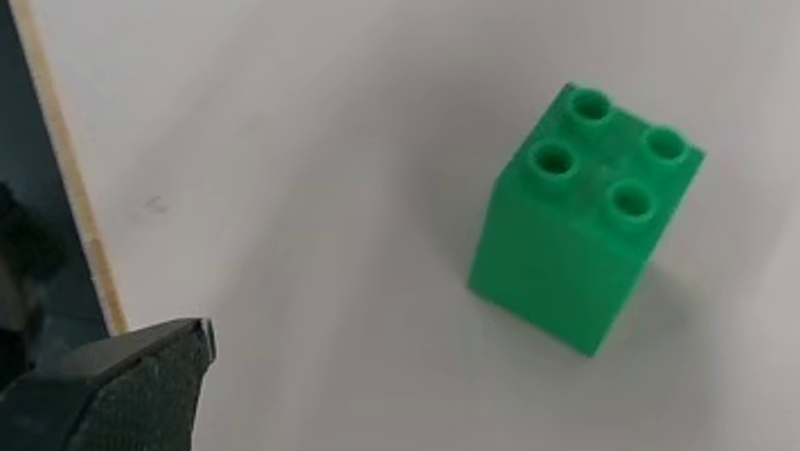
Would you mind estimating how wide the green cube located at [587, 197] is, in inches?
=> 1.2 inches
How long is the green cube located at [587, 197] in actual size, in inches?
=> 1.8 inches
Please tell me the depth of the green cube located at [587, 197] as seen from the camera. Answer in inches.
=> 6.4 inches
